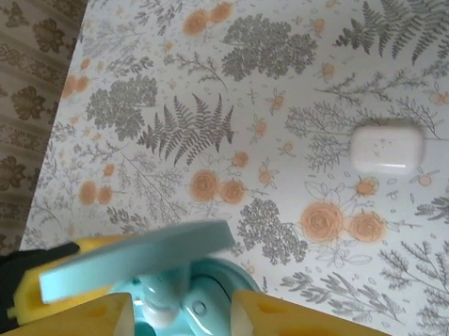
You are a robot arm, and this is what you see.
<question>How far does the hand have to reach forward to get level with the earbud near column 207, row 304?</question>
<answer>13 mm</answer>
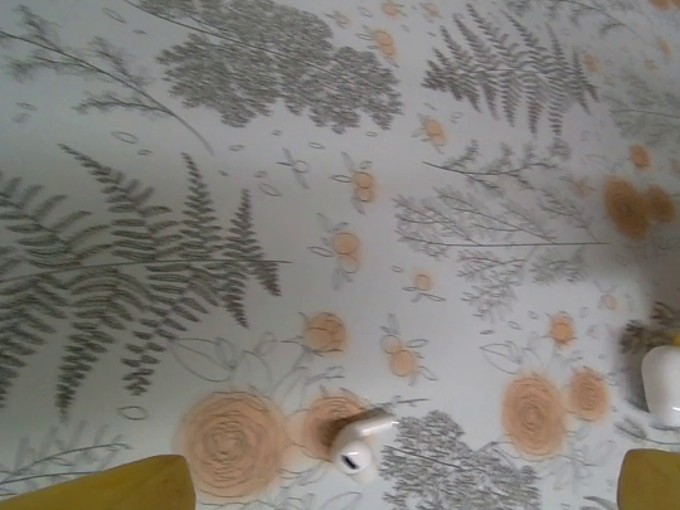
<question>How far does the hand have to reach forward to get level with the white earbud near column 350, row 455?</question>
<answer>72 mm</answer>
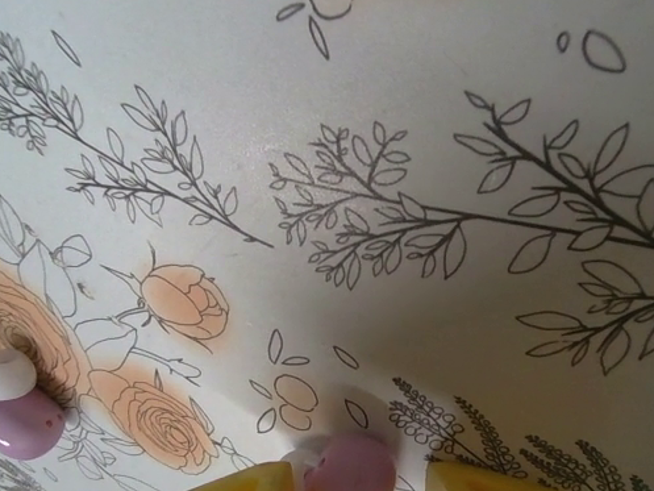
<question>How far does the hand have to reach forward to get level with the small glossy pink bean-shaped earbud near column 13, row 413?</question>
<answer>26 mm</answer>
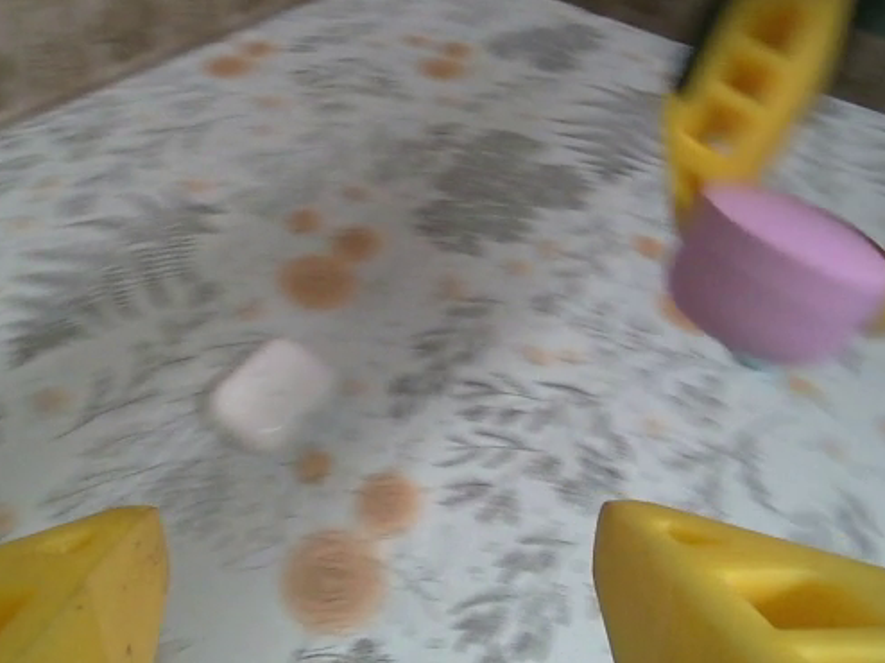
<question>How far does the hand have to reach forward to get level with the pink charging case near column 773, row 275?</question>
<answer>49 mm</answer>
